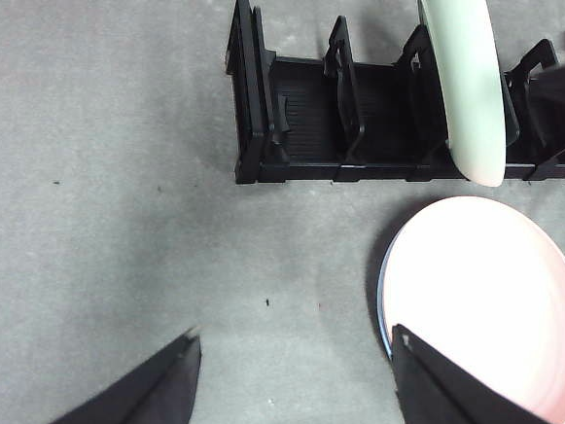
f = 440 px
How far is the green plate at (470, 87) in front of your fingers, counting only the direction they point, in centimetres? roughly 18.8 cm
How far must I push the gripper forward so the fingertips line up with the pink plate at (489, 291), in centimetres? roughly 25.3 cm
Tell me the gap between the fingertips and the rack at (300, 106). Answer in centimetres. roughly 31.2 cm
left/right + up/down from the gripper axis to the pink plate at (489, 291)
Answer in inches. right: 6.8 in, then down: 4.7 in
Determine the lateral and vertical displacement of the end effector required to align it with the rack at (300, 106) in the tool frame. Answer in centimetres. right: 0.2 cm, then up: 3.9 cm
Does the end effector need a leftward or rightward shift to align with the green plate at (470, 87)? right
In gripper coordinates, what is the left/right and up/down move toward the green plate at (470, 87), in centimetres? right: 10.7 cm, then up: 6.0 cm
